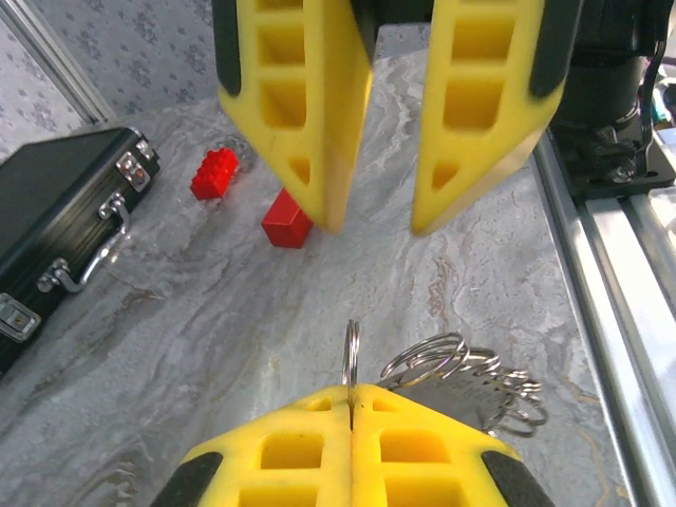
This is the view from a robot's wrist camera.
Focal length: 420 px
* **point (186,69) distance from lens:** 28.3 inches
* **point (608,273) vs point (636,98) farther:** Point (636,98)
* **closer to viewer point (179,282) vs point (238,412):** Point (238,412)
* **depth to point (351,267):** 13.1 inches
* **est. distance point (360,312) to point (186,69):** 24.6 inches
